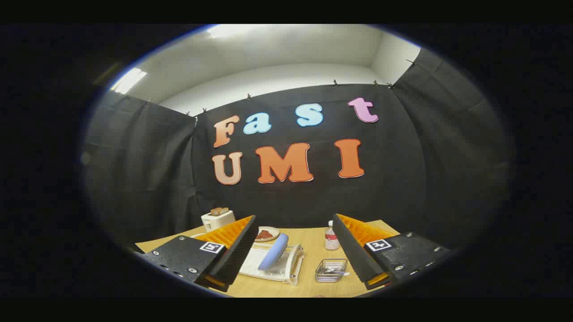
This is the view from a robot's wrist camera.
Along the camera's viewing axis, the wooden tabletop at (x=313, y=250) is 52.8 cm out.
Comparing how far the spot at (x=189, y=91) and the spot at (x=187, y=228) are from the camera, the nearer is the spot at (x=187, y=228).
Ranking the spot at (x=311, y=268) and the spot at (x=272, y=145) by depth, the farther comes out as the spot at (x=272, y=145).
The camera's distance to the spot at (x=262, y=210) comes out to 87.5 cm.
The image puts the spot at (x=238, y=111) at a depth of 97.1 cm.
